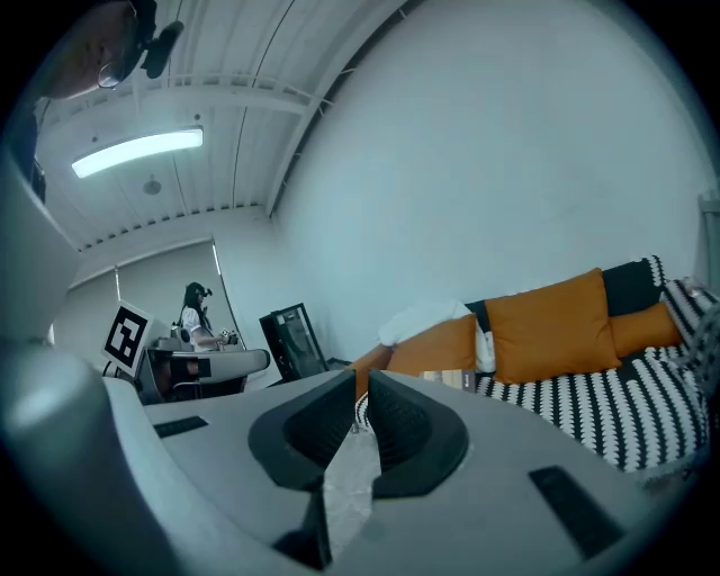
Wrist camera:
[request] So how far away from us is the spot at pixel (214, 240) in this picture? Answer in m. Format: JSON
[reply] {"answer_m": 2.0}
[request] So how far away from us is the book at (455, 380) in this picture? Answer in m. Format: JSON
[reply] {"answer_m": 0.6}
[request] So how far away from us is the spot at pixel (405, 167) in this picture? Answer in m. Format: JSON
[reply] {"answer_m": 0.9}
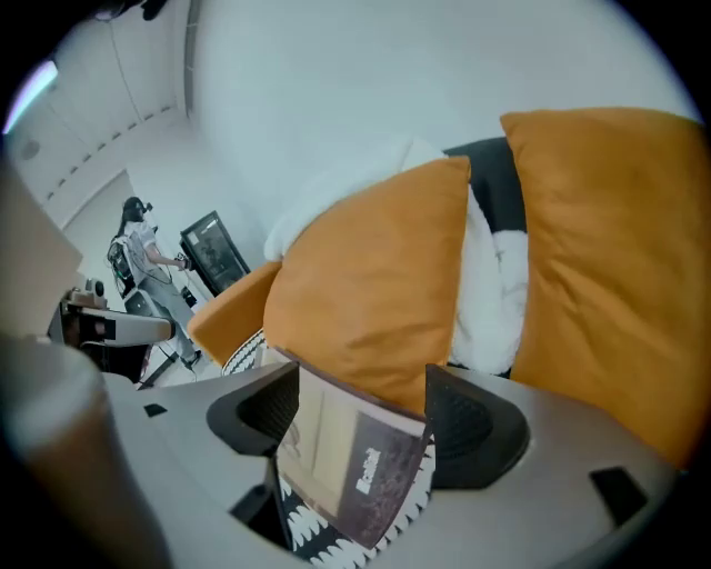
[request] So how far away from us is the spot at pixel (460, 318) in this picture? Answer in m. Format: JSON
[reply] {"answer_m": 0.2}
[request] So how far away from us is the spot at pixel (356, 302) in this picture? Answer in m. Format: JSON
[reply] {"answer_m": 0.2}
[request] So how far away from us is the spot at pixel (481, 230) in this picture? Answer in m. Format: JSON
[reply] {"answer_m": 0.2}
